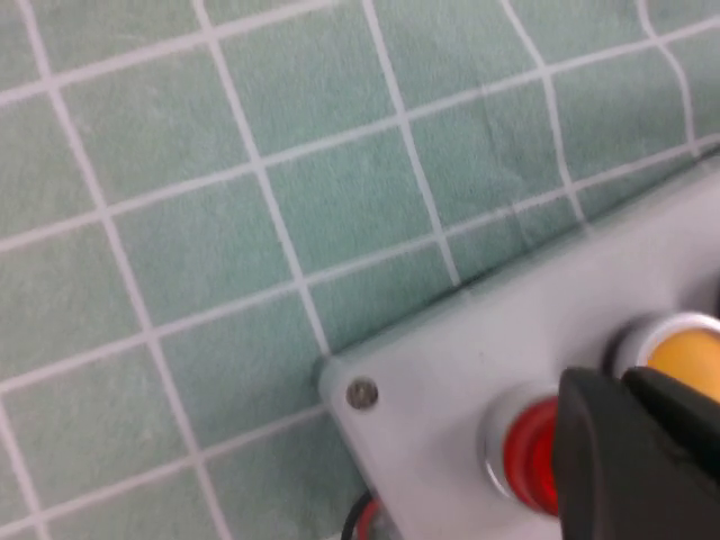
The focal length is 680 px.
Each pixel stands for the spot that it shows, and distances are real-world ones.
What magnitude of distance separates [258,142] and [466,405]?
106 mm

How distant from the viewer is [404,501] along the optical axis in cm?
14.7

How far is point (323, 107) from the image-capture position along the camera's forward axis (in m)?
0.211

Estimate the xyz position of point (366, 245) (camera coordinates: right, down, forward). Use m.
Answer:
(0.004, -0.010, 0.213)

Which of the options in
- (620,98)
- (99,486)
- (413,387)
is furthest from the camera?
(620,98)

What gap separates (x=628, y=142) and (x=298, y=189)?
10.9cm

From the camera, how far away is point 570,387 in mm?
111

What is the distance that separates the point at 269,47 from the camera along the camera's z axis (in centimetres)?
20.8

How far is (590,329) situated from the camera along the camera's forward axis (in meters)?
0.153

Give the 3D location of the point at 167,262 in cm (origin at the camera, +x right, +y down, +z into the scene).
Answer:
(-5.5, -0.5, 20.4)

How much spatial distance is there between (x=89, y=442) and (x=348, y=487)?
0.078 meters

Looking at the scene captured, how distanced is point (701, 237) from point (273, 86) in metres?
0.126

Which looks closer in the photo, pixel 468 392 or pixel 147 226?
pixel 468 392

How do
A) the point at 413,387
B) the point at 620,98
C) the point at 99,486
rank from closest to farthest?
the point at 413,387 < the point at 99,486 < the point at 620,98

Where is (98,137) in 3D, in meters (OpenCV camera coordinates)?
(-0.075, -0.041, 0.202)

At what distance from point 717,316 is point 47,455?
181mm

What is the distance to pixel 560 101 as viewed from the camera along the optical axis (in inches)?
8.71

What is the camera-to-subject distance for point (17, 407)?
7.80 inches

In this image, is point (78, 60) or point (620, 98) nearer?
point (78, 60)

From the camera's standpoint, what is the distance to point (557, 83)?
0.221 metres

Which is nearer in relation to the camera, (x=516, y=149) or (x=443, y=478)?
(x=443, y=478)

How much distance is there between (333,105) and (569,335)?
104 millimetres

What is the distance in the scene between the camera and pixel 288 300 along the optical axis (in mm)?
209
